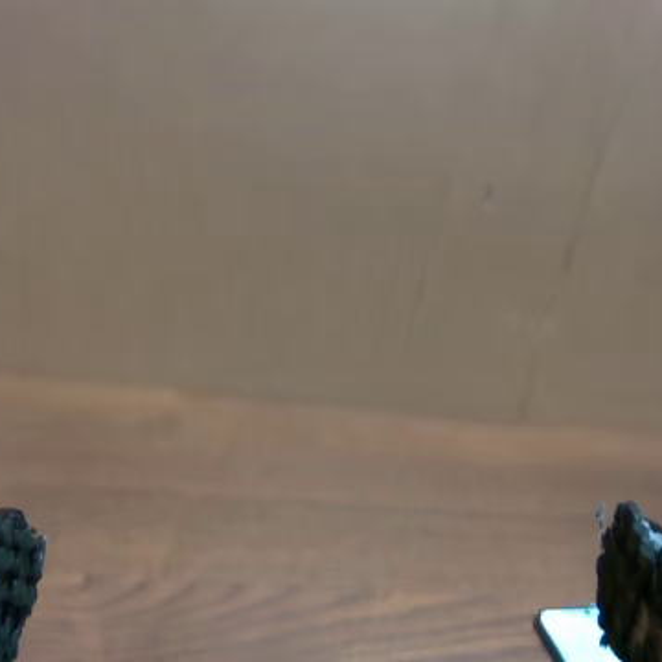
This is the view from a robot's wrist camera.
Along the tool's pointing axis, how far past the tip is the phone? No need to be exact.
19 centimeters
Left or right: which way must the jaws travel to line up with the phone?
right
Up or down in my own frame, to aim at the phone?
down
